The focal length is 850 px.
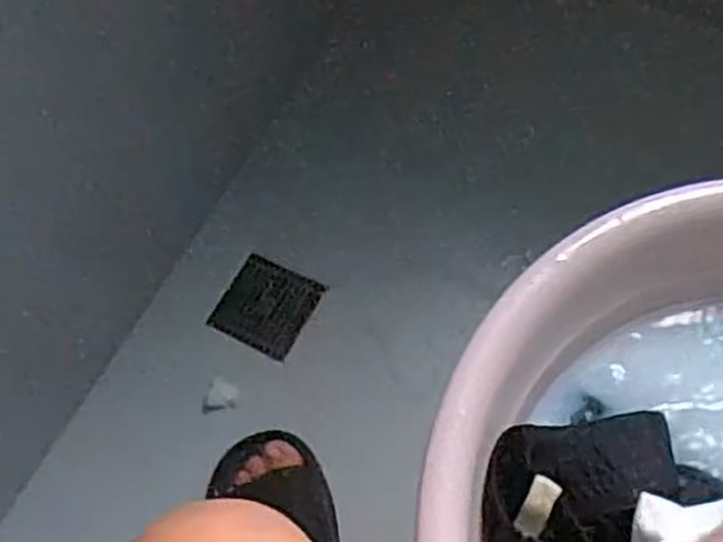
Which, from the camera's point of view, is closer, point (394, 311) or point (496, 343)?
point (496, 343)

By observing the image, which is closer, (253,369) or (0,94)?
(0,94)

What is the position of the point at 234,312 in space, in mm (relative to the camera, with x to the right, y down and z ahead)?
(-136, 45, 920)

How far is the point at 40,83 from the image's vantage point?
2.746ft

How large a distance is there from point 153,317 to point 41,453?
17.3cm

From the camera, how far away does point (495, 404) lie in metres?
0.45

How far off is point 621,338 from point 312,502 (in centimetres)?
39.3

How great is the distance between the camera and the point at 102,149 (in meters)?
0.88

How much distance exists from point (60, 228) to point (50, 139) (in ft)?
0.29

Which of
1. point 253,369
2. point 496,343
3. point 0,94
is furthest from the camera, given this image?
point 253,369

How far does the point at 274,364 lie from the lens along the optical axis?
898mm

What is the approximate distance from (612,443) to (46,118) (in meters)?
0.64

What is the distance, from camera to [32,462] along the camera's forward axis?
2.710 feet

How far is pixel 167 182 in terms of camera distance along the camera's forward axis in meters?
0.93

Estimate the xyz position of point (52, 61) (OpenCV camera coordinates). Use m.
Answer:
(-0.303, -0.206, 0.845)

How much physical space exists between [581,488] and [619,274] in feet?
0.40

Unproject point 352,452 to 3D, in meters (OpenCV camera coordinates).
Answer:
(-0.009, 0.188, 0.883)

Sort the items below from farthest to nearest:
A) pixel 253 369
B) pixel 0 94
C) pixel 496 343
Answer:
1. pixel 253 369
2. pixel 0 94
3. pixel 496 343

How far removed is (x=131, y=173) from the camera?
0.90 metres

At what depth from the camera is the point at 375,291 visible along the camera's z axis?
0.95 meters

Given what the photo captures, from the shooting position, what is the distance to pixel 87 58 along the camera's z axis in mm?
867

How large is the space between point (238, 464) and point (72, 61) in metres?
0.43

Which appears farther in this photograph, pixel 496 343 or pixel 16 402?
pixel 16 402
